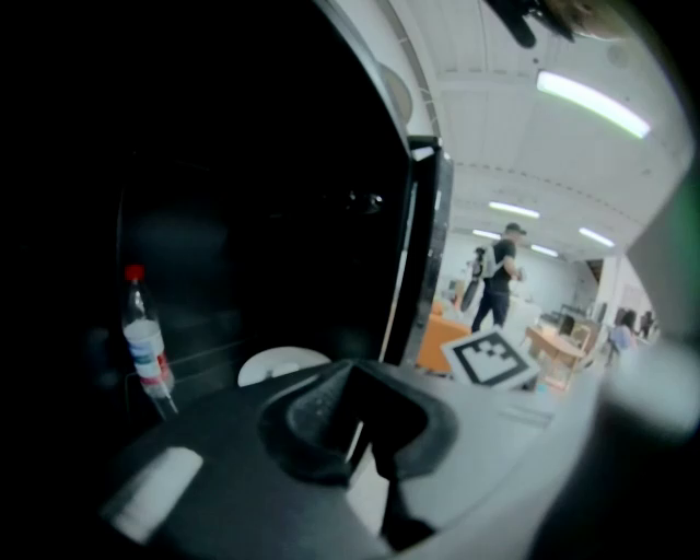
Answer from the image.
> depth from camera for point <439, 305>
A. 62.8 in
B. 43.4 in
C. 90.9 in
A
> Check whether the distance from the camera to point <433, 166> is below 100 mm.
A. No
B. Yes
A
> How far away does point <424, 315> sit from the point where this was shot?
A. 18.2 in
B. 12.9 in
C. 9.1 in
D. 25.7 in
C
